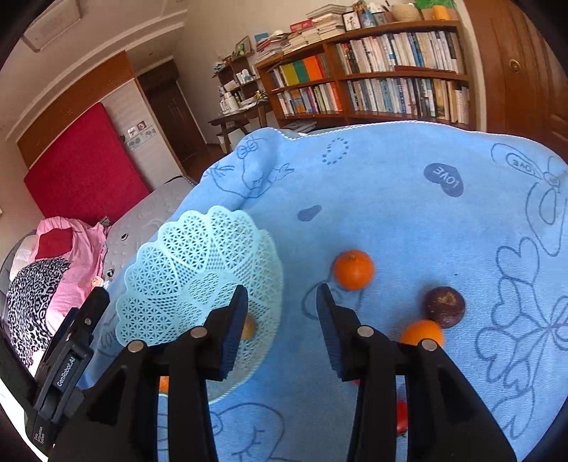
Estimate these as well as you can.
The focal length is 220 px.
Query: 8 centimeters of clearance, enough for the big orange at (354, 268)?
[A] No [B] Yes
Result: [B]
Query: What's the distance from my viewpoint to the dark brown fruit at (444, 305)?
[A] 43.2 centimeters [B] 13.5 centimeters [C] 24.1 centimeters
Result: [B]
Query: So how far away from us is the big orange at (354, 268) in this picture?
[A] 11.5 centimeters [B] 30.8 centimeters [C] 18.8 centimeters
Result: [C]
